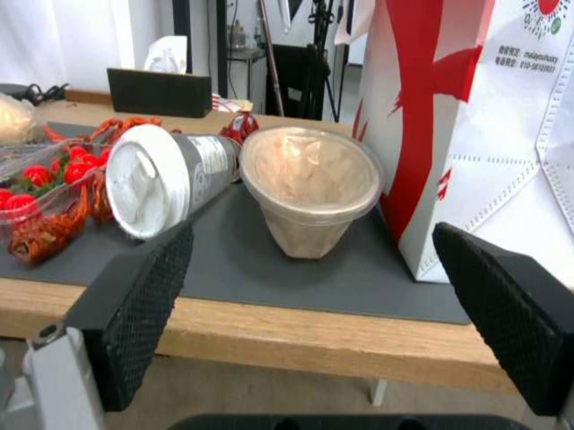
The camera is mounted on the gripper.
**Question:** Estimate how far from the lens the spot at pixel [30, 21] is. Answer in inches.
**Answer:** Roughly 31.1in.

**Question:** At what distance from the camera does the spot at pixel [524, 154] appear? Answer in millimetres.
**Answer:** Approximately 243mm.

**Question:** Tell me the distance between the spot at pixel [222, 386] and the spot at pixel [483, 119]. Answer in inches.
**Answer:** ~42.6in

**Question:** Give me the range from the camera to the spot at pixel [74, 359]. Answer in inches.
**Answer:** I'd estimate 2.5in.

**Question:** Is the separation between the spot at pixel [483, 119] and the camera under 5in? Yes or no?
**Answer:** No.

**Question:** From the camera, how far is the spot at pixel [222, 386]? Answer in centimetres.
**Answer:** Maybe 108.6cm.

